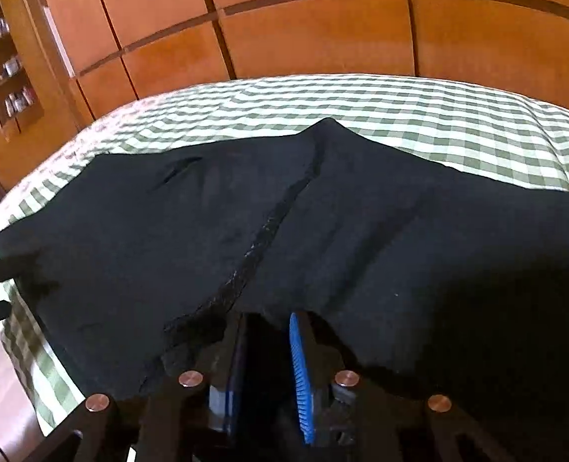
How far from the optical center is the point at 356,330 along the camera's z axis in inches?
4.95

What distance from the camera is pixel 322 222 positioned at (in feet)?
0.57

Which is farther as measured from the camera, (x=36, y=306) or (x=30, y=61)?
(x=30, y=61)

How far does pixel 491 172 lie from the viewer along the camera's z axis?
195 mm

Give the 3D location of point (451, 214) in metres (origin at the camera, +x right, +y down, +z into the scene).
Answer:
(0.096, -0.010, 0.160)

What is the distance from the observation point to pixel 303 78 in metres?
0.45

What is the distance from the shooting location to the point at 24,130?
136.2cm

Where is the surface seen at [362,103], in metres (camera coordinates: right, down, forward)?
(0.091, -0.147, 0.328)

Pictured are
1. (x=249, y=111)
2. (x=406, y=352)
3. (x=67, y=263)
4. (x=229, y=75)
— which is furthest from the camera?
(x=229, y=75)

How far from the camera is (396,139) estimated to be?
0.827 ft

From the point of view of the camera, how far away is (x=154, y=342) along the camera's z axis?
139mm

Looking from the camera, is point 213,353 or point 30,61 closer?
point 213,353

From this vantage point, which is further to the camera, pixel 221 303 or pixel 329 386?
pixel 221 303

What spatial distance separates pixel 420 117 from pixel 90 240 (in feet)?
1.06

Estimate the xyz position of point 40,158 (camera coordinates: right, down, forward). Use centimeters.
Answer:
(-151.9, -46.6, 146.2)

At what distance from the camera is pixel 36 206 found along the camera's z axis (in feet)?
1.10

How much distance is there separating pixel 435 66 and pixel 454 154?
267mm

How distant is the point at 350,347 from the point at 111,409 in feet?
0.31

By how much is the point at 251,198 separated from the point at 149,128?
0.33 m

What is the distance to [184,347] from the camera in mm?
134

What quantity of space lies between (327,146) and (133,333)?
18.2 cm

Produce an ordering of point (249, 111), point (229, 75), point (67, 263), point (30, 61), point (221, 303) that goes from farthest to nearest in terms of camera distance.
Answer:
point (30, 61) → point (229, 75) → point (249, 111) → point (67, 263) → point (221, 303)

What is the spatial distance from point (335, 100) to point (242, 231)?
0.797 feet
